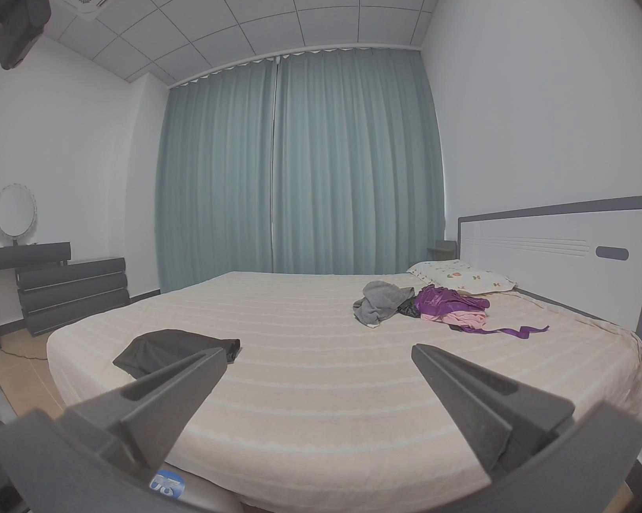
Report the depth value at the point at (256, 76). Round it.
The estimated depth of the point at (256, 76) from the camera is 1.80 metres.
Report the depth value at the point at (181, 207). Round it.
The estimated depth of the point at (181, 207) from the camera is 2.05 metres.
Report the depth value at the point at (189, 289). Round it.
The estimated depth of the point at (189, 289) from the camera is 1.15 metres.
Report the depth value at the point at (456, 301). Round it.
The estimated depth of the point at (456, 301) from the camera is 0.67 metres.
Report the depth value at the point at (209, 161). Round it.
The estimated depth of the point at (209, 161) from the camera is 1.96 metres.
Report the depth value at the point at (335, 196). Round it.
The estimated depth of the point at (335, 196) from the camera is 1.86 metres.
